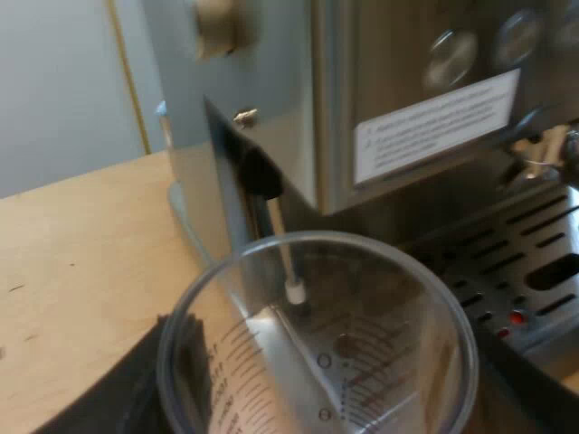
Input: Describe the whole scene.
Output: A silvery metal machine with round knobs, a white label and a slotted tray stands on a light wooden surface. In front of it, close to the camera, is a clear round cup-like object, with blurry dark shapes on either side of it. A pale wall is visible at the upper left.
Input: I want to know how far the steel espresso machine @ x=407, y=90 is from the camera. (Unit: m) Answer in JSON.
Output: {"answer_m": 0.179}
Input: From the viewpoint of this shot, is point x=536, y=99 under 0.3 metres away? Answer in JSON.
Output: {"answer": true}
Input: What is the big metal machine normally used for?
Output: Making espresso coffee.
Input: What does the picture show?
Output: A clear round cup-like object close to the camera, in front of a metal espresso machine on a wooden surface.
